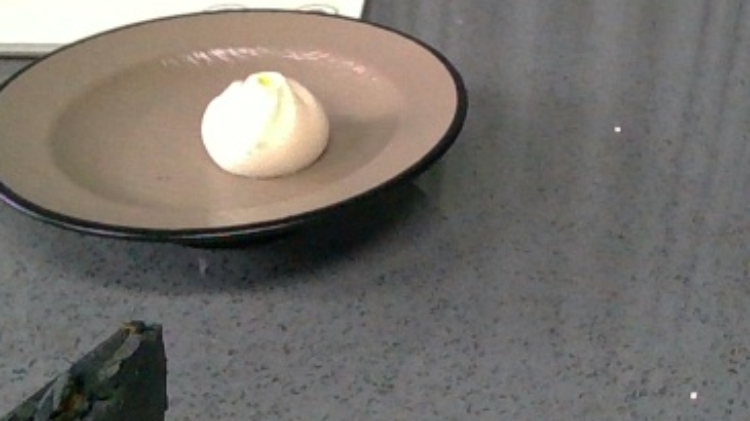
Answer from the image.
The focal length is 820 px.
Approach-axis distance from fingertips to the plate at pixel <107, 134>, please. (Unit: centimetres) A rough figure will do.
27 cm.

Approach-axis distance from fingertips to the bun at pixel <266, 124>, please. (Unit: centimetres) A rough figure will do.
24 cm.

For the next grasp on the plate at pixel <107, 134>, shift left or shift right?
Left.

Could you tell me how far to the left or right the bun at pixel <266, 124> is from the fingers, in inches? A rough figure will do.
3 in left.

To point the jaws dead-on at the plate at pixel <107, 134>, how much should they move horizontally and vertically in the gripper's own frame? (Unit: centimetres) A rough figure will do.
16 cm left and 12 cm down.

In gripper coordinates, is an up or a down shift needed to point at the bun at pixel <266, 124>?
Down.

